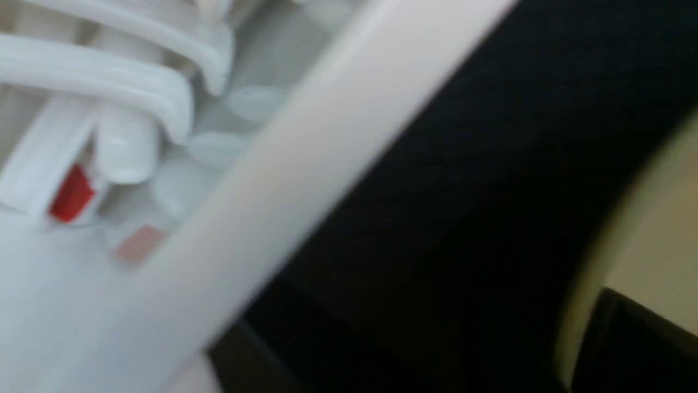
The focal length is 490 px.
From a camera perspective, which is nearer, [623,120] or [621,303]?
[621,303]

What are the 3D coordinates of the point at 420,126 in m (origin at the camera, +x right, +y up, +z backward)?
(0.022, 0.024, -0.155)

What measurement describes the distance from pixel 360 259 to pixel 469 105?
0.060 metres

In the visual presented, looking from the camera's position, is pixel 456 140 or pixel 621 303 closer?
pixel 621 303

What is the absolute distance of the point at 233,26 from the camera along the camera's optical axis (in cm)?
13.4

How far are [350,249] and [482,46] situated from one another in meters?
0.075

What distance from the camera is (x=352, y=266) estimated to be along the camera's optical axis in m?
0.163

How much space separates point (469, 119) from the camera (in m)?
0.156

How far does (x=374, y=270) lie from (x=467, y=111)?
5.9cm

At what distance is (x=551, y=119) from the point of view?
159 mm

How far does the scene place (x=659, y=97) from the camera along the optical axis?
0.526 ft

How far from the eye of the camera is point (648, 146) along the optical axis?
0.535 feet

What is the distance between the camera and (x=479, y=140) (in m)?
0.158

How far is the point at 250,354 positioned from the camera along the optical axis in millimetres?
142

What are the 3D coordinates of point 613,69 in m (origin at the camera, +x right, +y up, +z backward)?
(0.083, 0.042, -0.157)

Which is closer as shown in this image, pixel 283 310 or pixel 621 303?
pixel 621 303

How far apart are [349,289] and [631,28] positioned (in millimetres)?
121

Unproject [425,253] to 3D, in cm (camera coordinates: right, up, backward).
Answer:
(2.5, -1.7, -16.4)

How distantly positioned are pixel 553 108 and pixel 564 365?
0.268 feet

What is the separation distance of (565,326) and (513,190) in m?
0.058

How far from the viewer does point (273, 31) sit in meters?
0.136
